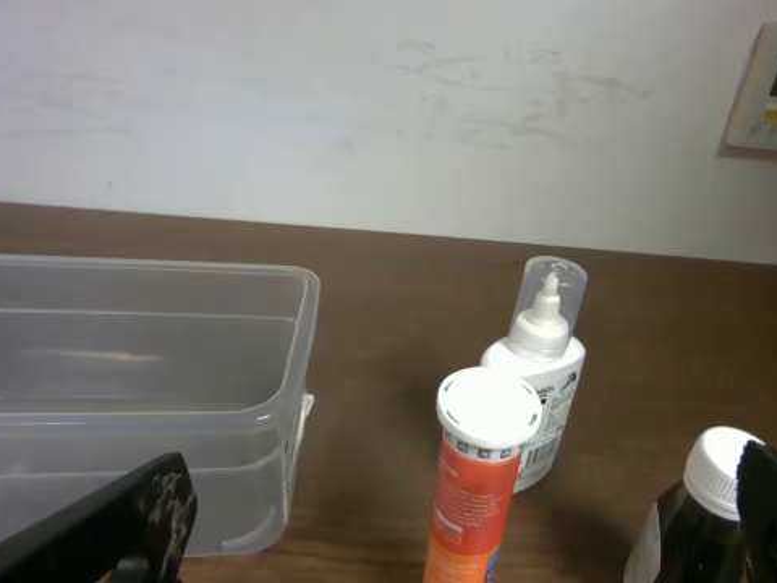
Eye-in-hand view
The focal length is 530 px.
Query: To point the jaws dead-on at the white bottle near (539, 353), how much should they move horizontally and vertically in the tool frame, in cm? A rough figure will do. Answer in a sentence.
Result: The sideways and vertical offset from the gripper's axis to the white bottle near (539, 353) is 5 cm right and 7 cm down.
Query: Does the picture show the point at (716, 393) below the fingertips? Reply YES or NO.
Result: NO.
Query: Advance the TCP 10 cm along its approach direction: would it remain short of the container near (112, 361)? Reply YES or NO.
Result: YES
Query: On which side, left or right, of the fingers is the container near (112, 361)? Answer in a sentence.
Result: Measured against the claw, the container near (112, 361) lies left.
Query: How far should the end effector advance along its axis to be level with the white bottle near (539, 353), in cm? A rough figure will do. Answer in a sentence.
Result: The remaining forward travel before the fingers are even with the white bottle near (539, 353) is 15 cm.
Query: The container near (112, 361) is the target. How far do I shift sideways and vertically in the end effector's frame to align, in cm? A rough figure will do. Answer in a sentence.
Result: To line the gripper up with the container near (112, 361) in its own frame, it should move 21 cm left and 10 cm down.
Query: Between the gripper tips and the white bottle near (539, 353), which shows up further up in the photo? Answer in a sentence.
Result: The white bottle near (539, 353) is further up in the photo.
